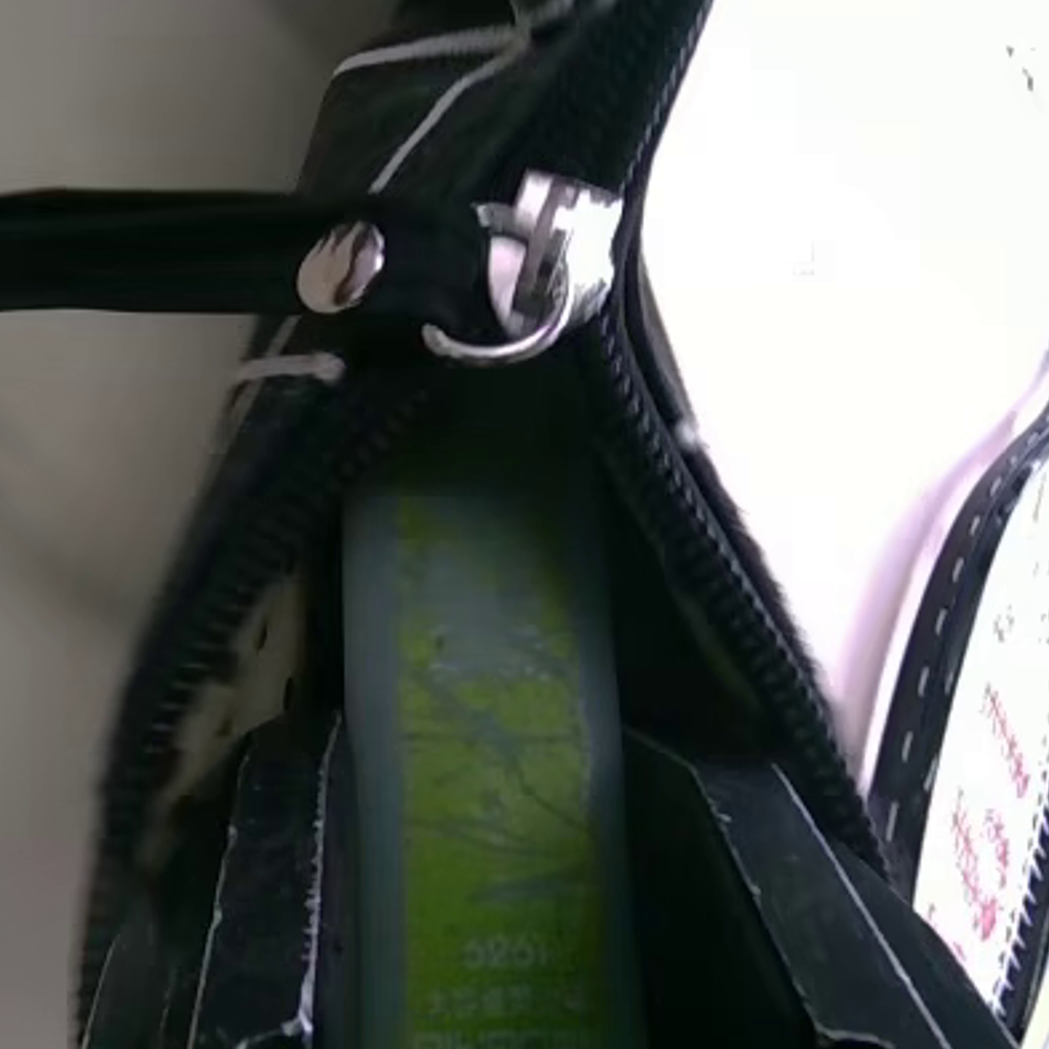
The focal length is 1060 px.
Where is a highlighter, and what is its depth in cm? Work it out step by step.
Position in the image: (489, 815)
Opposite edges: (358, 814), (622, 807)
Span in the image = √((622 − 358)² + (814 − 807)²) = 264 px
Physical span ≈ 1.9 cm
Depth = focal length × physical span ÷ span in the image = 1060 × 1.9 ÷ 264 = 7.6 cm
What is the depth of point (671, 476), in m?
0.070
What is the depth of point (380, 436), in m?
0.074
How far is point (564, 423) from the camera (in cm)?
7.7
